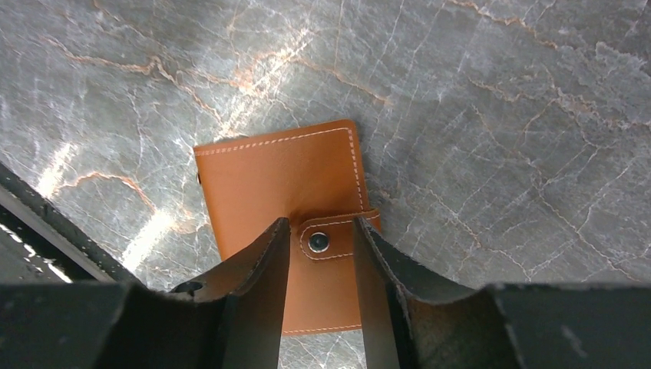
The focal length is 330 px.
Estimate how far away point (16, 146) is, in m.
0.187
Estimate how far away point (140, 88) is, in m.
0.166
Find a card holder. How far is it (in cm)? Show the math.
Pixel: (288, 173)
Endpoints: (277, 132), (315, 332)
Size in pixels = sqrt((315 - 277)^2 + (332 - 132)^2) = 204 px
Actual size ≈ 10.1 cm
Distance from the camera = focal length * actual size / size in pixels = 330 * 10.1 / 204 = 16.3 cm
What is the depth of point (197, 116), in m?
0.166
